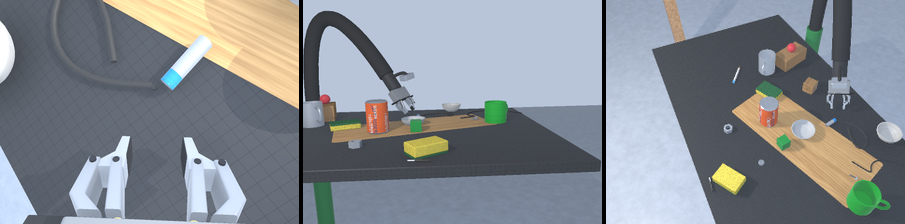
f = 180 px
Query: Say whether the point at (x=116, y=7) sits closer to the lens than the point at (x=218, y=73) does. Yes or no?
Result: No.
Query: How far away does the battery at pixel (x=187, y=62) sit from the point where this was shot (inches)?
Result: 5.8 in.
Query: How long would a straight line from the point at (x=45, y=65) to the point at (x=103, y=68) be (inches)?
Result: 2.8 in.
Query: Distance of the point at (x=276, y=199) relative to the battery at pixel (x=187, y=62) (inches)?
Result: 5.1 in.
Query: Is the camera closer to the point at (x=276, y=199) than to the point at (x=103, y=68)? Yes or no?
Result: Yes.
